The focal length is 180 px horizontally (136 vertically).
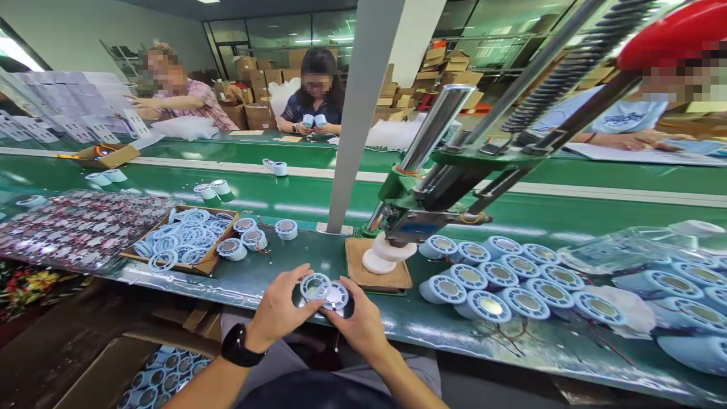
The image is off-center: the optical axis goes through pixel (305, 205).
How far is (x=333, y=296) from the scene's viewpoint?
0.32 meters

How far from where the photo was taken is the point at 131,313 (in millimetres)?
955

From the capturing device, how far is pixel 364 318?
0.28 meters

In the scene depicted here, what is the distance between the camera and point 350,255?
0.40 metres

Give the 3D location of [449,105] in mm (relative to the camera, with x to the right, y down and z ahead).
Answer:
(153, -141, 190)

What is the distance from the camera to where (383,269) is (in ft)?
1.18

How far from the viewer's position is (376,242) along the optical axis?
30.2cm

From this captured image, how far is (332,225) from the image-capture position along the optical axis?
44.9 cm

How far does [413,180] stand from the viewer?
0.861ft

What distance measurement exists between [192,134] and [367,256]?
4.377 ft

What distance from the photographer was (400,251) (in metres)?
0.29

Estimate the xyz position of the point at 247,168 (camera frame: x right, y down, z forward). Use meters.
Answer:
(-0.256, -0.219, 0.794)

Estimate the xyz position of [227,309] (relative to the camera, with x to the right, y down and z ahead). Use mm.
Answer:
(-255, 450, 588)
